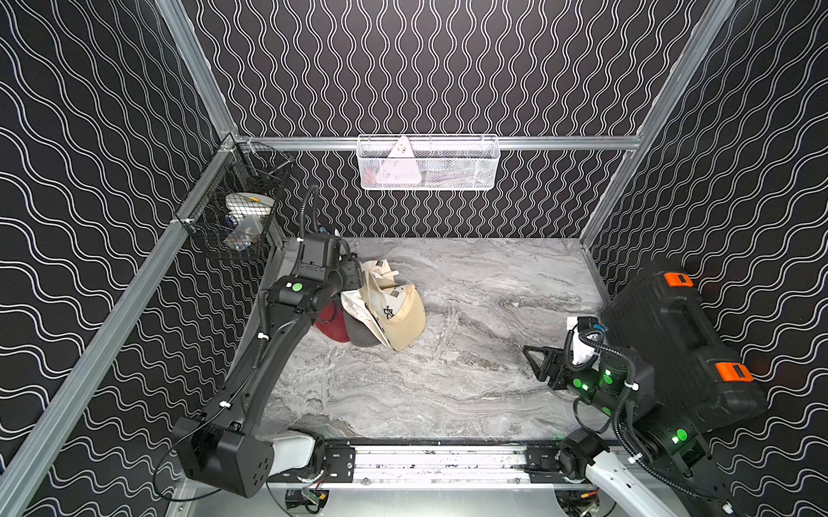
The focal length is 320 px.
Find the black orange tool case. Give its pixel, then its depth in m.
(664, 308), 0.756 m
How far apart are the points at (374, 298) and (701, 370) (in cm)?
76.7
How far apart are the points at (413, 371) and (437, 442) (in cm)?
18.9
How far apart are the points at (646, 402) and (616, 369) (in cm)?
7.4
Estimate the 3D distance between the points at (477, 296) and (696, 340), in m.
0.556
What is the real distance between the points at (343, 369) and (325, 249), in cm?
47.6
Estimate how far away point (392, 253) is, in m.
1.196
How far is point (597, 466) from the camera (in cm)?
62.7
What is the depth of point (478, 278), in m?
1.121
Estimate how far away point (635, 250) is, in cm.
97.9
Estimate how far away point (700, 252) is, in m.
0.747
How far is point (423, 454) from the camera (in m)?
0.790
